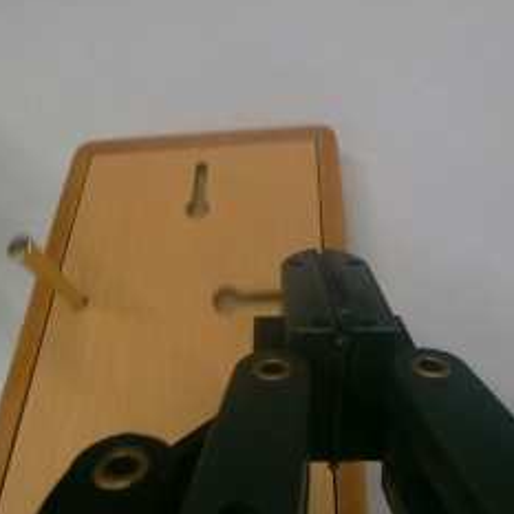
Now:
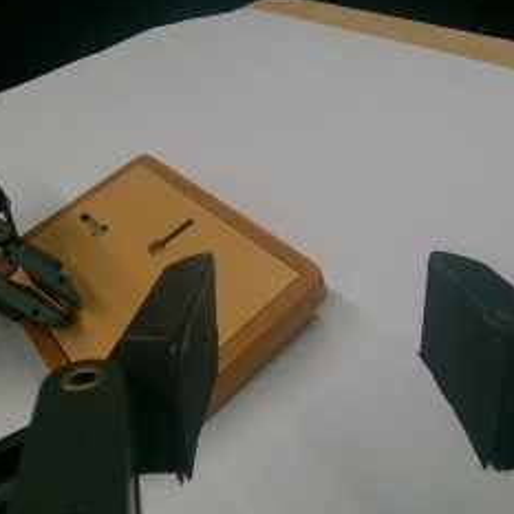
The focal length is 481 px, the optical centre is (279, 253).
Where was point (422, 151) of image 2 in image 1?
[390, 93]
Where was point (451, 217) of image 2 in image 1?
[427, 198]
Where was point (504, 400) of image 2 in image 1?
on the gripper
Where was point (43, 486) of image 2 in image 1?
on the gripper
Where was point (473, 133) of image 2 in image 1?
[454, 65]
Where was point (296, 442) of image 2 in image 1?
out of view
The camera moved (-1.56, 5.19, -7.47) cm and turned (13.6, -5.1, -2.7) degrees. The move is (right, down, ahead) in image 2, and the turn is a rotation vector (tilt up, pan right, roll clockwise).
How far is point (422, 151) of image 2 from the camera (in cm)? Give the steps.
Match in image 1: (390, 93)
Lens distortion: small
With the camera's turn undone = (390, 93) rotated by (-13.6, 5.1, 2.7) degrees = (435, 216)
Disparity in y = 216 - 151 = 65 px
Pixels from centre = 216 - 253 = -37 px
Depth = (focal length * move down - pixels from centre * move ahead) / disparity = (481 * 5.19 - (-37) * (-7.47)) / 65 = (2496.39 - 276.39) / 65 = 2220 / 65 = 34.2 cm
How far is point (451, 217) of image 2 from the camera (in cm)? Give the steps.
Match in image 1: (427, 198)
Lens distortion: small
With the camera's turn undone = (427, 198) rotated by (-13.6, 5.1, 2.7) degrees = (476, 321)
Disparity in y = 321 - 217 = 104 px
Pixels from centre = 321 - 253 = 68 px
Depth = (focal length * move down - pixels from centre * move ahead) / disparity = (481 * 5.19 - 68 * (-7.47)) / 104 = (2496.39 - (-507.96)) / 104 = 3004.35 / 104 = 28.9 cm
